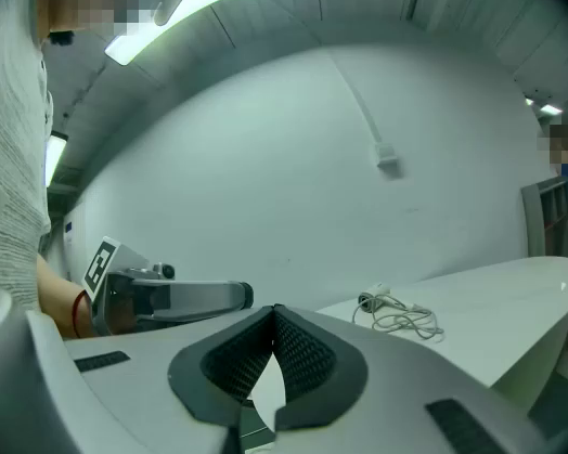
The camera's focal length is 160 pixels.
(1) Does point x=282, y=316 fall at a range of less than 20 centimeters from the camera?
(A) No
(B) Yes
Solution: (B)
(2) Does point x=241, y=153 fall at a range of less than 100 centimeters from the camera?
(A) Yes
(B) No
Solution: (A)
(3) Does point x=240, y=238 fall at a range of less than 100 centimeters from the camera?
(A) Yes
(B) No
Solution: (A)
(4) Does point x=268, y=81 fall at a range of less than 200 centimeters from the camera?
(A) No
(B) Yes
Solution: (B)
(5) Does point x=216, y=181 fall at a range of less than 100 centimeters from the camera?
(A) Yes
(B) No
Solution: (A)
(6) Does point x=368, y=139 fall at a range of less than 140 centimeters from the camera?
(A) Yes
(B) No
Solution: (A)
